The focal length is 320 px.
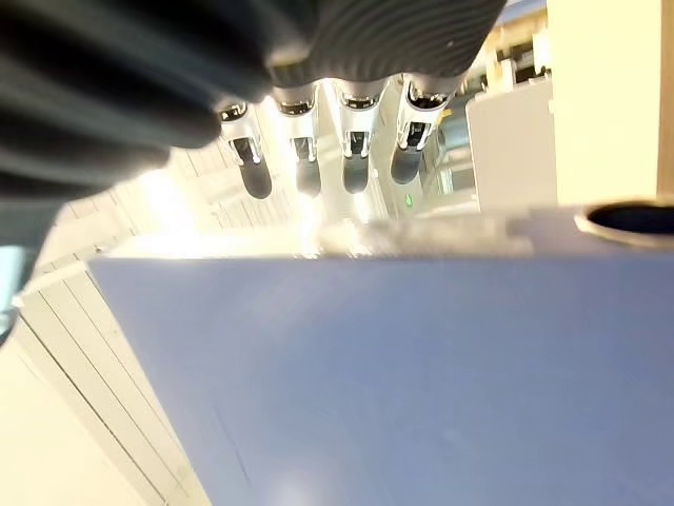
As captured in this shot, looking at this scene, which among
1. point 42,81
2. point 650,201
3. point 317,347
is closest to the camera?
point 42,81

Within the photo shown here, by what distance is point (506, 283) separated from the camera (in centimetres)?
10.5

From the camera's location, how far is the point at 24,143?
9.2 centimetres

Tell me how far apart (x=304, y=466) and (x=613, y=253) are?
182mm

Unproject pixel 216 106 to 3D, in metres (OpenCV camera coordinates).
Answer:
(-0.023, -0.033, 0.067)

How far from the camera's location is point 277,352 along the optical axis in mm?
155

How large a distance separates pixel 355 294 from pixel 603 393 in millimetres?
82

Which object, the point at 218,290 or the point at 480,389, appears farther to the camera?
the point at 218,290

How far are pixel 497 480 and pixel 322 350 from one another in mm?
87

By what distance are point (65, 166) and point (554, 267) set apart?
0.152m

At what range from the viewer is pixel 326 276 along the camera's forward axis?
4.85 inches

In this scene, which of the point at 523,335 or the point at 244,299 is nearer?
the point at 523,335

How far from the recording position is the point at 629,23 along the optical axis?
0.230 meters

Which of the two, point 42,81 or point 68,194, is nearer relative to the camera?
point 42,81

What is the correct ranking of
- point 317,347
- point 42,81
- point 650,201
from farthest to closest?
1. point 317,347
2. point 650,201
3. point 42,81

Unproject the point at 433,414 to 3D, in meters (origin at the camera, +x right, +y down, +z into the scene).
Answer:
(0.043, 0.060, 0.129)

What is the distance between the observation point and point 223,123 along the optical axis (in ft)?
0.603

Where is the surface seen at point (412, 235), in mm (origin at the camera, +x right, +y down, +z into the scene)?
(31, -11, 116)

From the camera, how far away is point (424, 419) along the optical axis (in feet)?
0.434

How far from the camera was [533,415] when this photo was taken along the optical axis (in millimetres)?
110

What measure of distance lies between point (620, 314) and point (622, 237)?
0.069 ft

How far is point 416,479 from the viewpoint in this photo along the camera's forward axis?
0.150 m

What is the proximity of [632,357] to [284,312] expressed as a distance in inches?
4.60
